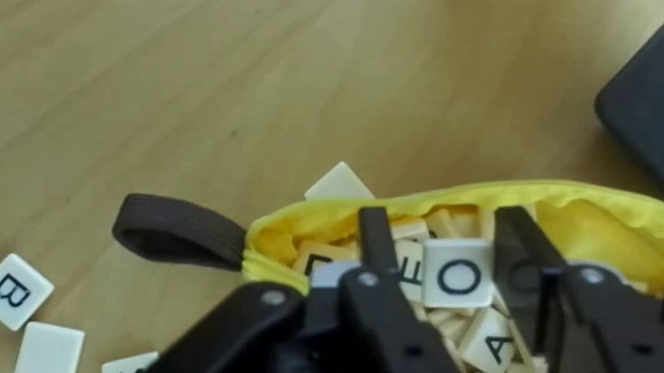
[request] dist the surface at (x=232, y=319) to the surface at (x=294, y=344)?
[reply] 0.5 inches.
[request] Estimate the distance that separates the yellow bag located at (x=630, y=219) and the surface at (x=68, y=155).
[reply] 7.4 inches.
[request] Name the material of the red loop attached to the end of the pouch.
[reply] The loop is dark brown or grey, not red; it looks like woven fabric.
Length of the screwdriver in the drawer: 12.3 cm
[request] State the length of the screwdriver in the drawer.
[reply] The screwdriver in the drawer is 12.3 cm long.
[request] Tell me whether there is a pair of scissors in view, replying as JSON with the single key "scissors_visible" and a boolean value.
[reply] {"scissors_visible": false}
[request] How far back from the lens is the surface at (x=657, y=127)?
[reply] 8.5 inches.
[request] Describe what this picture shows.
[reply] A dark gripper is over an open yellow pouch full of letter tiles on a wooden surface, with a few more tiles lying outside the pouch.
